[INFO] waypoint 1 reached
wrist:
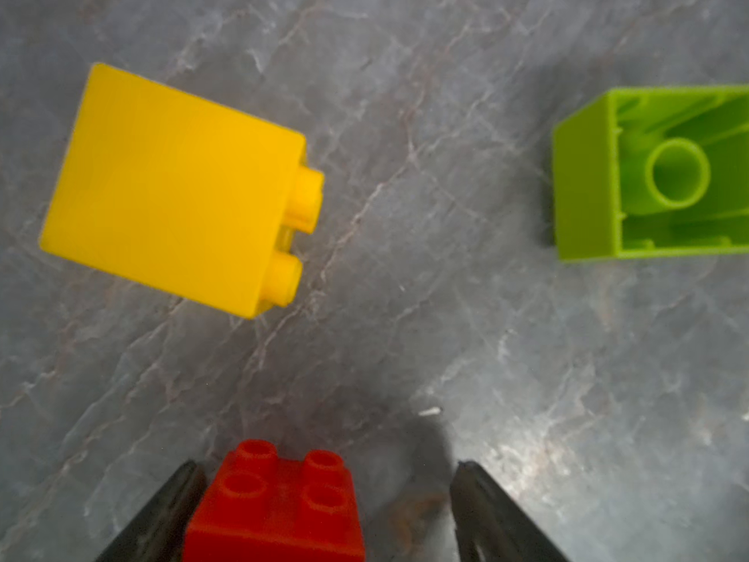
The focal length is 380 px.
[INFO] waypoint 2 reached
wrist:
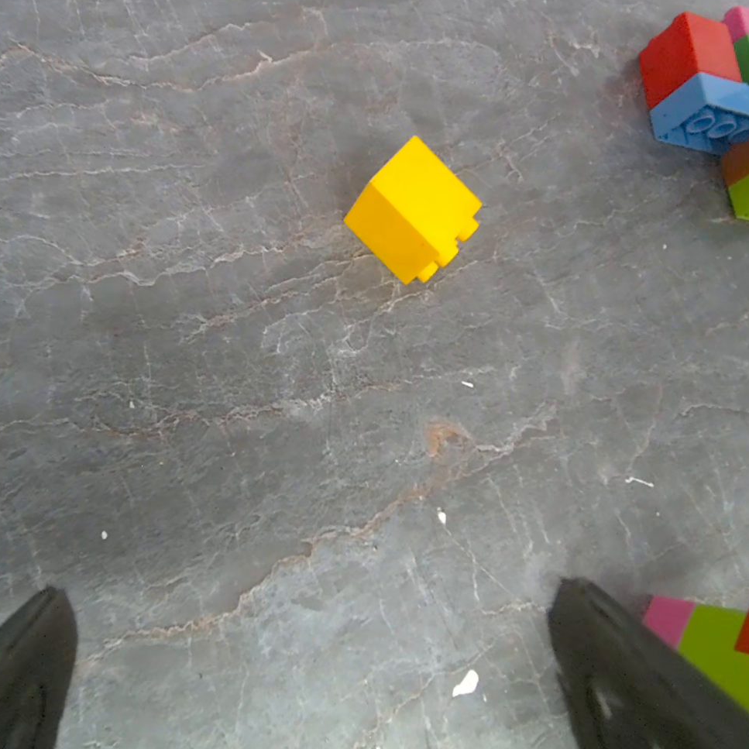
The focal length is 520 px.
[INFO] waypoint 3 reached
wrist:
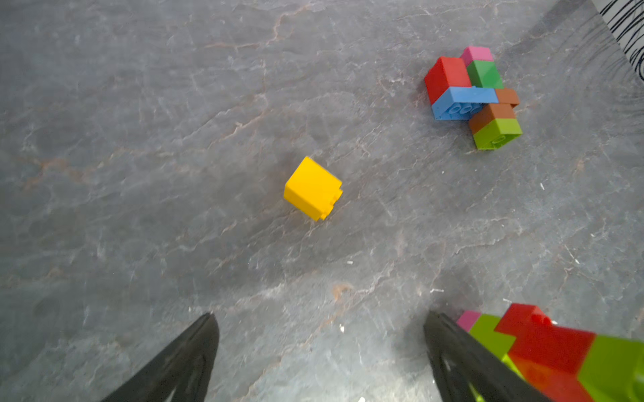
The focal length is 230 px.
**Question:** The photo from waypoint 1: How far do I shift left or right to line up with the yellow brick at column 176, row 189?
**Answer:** Left by 1.0 in.

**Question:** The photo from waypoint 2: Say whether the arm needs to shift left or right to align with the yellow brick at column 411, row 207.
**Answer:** Right.

